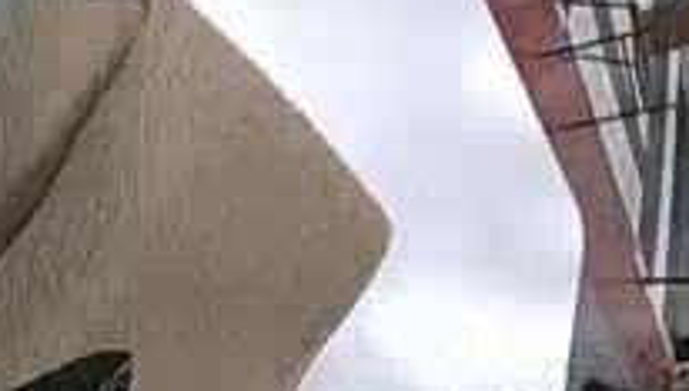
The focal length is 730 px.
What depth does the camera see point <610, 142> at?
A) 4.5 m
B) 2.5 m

A

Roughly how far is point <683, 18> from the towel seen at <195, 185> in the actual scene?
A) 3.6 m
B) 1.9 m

A

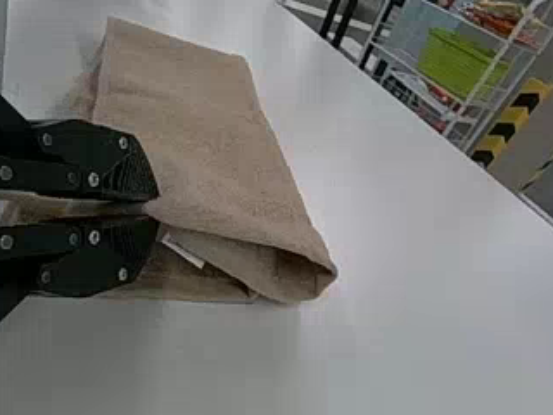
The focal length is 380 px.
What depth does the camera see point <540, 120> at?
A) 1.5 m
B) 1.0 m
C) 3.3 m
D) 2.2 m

D

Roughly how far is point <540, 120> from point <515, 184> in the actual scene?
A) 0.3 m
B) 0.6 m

B

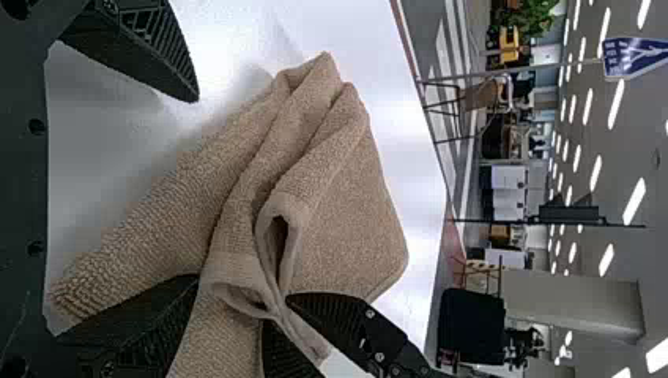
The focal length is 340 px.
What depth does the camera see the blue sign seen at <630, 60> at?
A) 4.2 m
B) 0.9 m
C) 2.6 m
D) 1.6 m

C

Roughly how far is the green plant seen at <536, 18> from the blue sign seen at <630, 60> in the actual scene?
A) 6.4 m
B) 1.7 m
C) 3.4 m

A

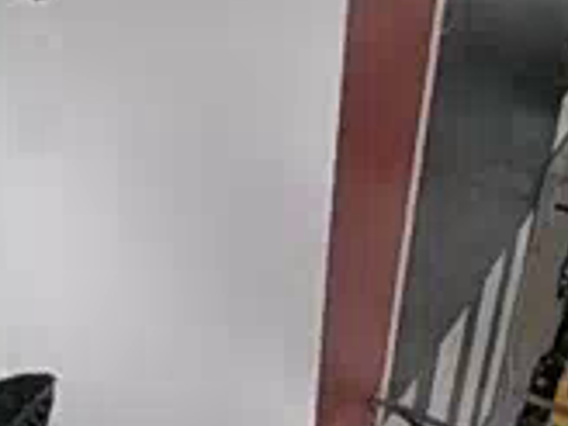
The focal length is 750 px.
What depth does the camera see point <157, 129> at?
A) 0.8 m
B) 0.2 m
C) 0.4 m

C

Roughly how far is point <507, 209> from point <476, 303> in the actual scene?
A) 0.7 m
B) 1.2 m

A

